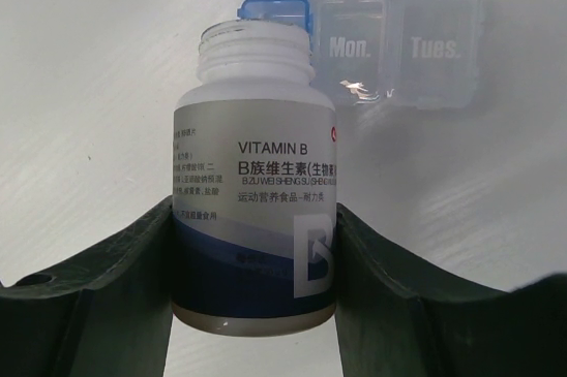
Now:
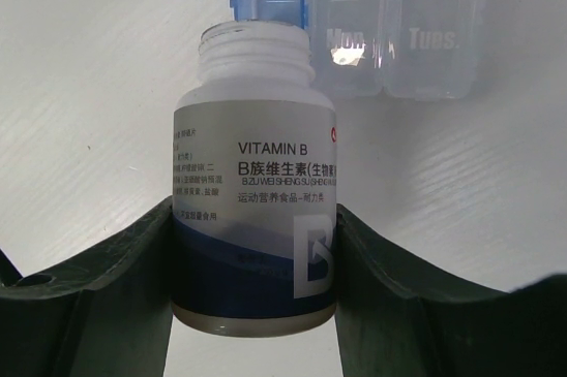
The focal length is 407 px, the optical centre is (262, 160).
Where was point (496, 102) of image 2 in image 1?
[498, 118]
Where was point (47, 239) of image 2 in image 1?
[37, 253]
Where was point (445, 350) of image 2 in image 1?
on the gripper
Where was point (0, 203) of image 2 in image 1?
out of view
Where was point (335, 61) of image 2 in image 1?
[339, 69]
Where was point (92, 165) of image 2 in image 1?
[91, 176]
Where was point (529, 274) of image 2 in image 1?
hidden
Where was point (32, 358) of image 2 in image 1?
on the gripper
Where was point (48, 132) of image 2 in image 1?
[50, 142]
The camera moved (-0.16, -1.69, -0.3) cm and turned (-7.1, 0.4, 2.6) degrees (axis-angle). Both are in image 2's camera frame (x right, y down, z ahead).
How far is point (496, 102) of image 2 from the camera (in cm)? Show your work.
In image 1: (498, 118)
Lens distortion: small
Corrected for the turn = (498, 118) rotated by (7.1, -0.4, -2.6) degrees = (496, 55)
Disparity in y = 55 − 102 = -47 px
Pixels from centre = 55 − 160 = -105 px
Depth = (focal length × move down − pixels from centre × move ahead) / disparity = (407 × (-1.69) − (-105) × (-0.3)) / (-47) = (-687.83 − 31.5) / (-47) = -719.33 / (-47) = 15.3 cm
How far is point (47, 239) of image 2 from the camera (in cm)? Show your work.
In image 1: (37, 253)
Lens distortion: small
Corrected for the turn = (37, 253) rotated by (7.1, -0.4, -2.6) degrees = (41, 211)
Disparity in y = 211 − 239 = -28 px
Pixels from centre = 211 − 160 = 51 px
Depth = (focal length × move down − pixels from centre × move ahead) / disparity = (407 × (-1.69) − 51 × (-0.3)) / (-28) = (-687.83 − (-15.3)) / (-28) = -672.53 / (-28) = 24.0 cm
